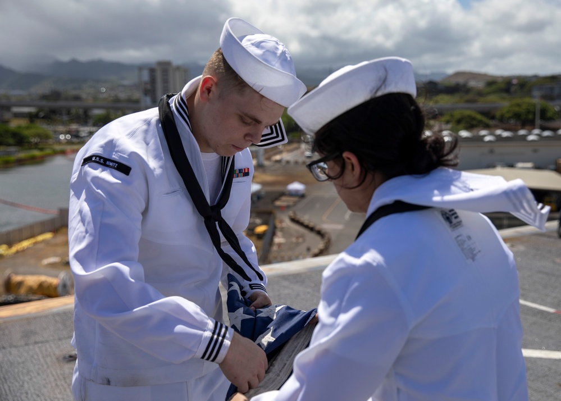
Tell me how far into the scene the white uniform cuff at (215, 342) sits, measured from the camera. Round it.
179 centimeters
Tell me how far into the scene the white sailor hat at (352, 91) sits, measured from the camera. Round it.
153 centimeters
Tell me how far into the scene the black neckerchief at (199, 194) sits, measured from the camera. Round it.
199 centimeters
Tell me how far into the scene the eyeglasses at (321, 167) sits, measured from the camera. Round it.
165 centimeters
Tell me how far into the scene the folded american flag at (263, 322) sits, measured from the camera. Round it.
201 centimeters
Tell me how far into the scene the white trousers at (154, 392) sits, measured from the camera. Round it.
200 centimeters
